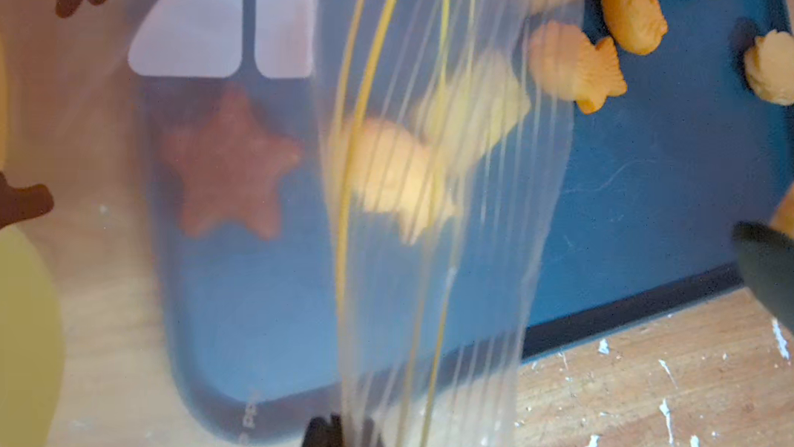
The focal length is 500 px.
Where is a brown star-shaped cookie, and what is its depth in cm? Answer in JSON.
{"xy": [229, 159], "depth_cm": 19.5}
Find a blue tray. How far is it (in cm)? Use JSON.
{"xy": [689, 155], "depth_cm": 28.2}
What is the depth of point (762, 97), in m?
0.31
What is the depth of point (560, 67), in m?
0.25
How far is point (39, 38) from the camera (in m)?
0.18
